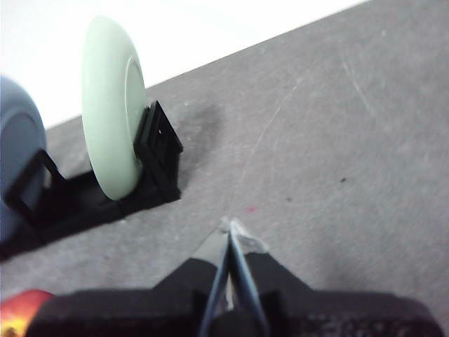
Query: If we cropped this photo down to only its left half, would the plate located at [114, 97] still be in it? Answer in JSON.
Result: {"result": "yes"}
Query: In a per-half count of items, which half's total, left or right, does the plate located at [114, 97] add to? Answer in JSON.
Result: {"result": "left"}
